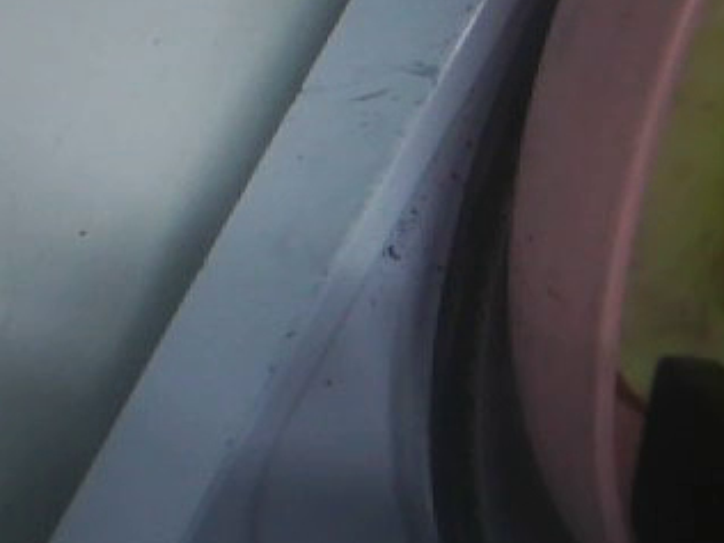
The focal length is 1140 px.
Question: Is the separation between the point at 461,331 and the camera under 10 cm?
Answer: Nope

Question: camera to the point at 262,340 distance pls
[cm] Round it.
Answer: 18 cm

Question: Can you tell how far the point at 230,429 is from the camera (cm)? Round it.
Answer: 18 cm

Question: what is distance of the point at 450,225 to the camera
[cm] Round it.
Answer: 19 cm

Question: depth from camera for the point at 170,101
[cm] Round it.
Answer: 20 cm

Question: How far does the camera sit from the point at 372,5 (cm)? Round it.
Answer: 19 cm

